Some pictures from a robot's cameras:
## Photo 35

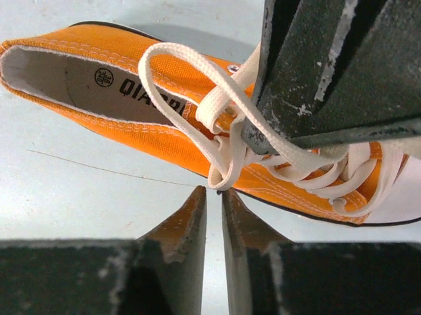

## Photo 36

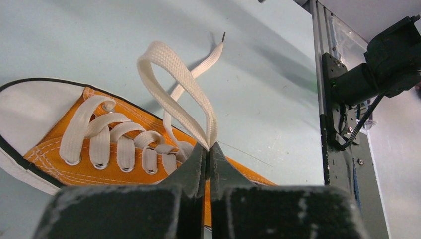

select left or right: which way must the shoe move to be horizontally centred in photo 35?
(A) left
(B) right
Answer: B
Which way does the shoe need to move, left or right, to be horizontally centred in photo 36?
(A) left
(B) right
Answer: B
